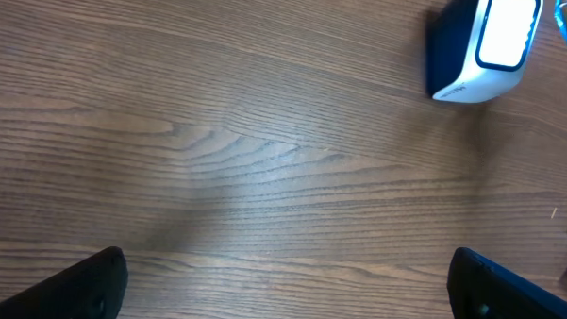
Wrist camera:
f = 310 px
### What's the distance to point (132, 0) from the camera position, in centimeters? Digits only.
29

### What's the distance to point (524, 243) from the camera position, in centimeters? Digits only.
43

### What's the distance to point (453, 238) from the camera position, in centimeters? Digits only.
39

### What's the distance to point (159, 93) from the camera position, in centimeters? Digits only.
30

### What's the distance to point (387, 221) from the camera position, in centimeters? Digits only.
37

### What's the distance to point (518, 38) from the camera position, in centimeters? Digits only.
33

